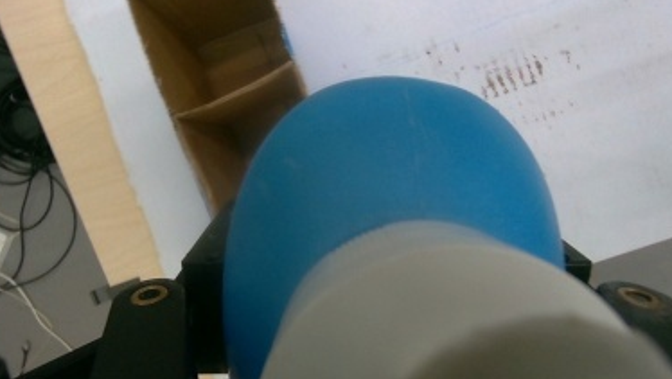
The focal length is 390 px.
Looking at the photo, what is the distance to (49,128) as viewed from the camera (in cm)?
47.7

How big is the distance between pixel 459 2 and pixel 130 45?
1.258 feet

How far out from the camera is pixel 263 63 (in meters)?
0.444

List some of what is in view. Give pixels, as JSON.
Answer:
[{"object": "cardboard divider", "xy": [232, 90]}]

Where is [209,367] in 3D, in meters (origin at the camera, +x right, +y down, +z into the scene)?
(-0.031, 0.043, 0.093)

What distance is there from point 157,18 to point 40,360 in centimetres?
141.4

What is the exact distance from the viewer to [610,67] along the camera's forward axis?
1.483ft

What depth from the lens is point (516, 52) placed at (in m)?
0.449

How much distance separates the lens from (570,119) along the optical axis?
18.02 inches

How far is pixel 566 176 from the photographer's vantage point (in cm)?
46.5

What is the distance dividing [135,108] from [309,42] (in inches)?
8.76

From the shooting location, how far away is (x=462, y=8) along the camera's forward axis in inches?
17.44

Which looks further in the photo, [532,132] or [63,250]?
[63,250]

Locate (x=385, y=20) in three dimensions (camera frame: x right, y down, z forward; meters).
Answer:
(0.056, -0.191, 0.443)

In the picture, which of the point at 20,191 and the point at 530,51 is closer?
the point at 530,51

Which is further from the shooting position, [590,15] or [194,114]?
[590,15]

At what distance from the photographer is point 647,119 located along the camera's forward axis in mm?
459

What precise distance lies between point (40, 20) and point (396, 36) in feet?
1.399
